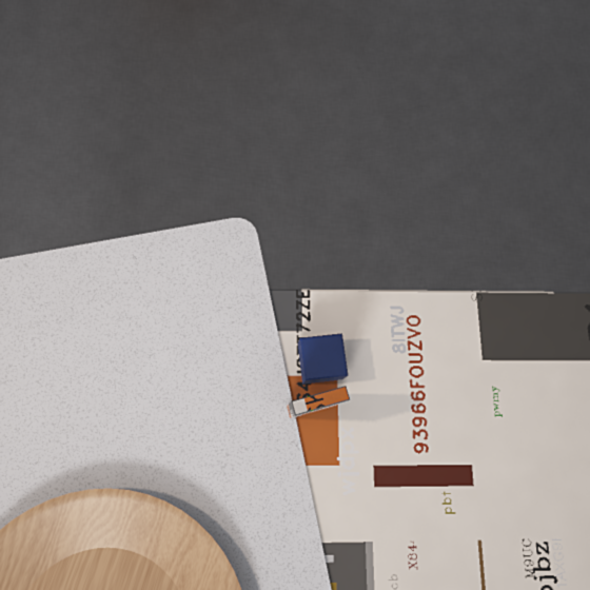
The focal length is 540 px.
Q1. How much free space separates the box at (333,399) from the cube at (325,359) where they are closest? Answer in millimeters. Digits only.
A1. 10

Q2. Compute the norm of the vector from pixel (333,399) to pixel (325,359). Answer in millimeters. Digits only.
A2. 55

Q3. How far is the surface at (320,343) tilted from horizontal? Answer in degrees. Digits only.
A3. 0

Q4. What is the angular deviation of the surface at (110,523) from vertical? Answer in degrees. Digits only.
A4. 72

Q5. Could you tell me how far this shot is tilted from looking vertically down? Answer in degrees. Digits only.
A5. 15

